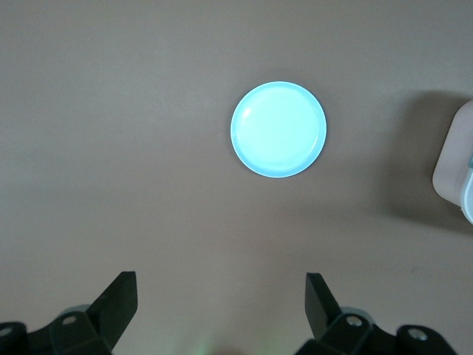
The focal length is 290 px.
<question>In this picture, the light blue plate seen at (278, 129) is left of the gripper or right?</question>
<answer>right</answer>
<question>Moving forward 20 cm along where it's aimed, does the hand stay short of the light blue plate?</question>
<answer>yep</answer>
